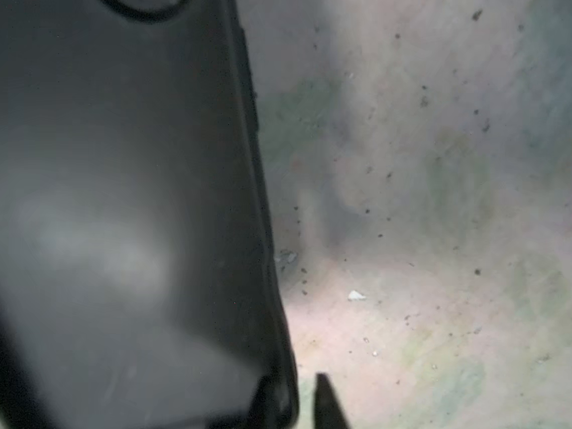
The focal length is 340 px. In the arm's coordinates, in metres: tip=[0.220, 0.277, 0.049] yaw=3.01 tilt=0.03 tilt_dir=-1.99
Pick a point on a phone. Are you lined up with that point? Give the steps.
Phone: at (25, 75)
Where the gripper would land: (284, 297)
Error right in the image ≈ -0.067 m
Error up in the image ≈ 0.076 m
Image right, in the arm's axes = (cos(yaw), sin(yaw)) = (cos(3.01), sin(3.01)) = (-0.991, 0.131)
Image up, in the arm's axes = (-sin(yaw), cos(yaw)) = (-0.131, -0.991)
Move = error right * image right + error up * image up = -0.067 * (-0.991, 0.131) + 0.076 * (-0.131, -0.991) = (0.056, -0.084) m
New position = tip + move = (0.220, 0.277) + (0.056, -0.084) = (0.276, 0.193) m
Distance to move = sqrt(0.056^2 + (-0.084)^2) = 0.101 m
Lined up (within 0.02 m)? 0.101 >= 0.02, so no
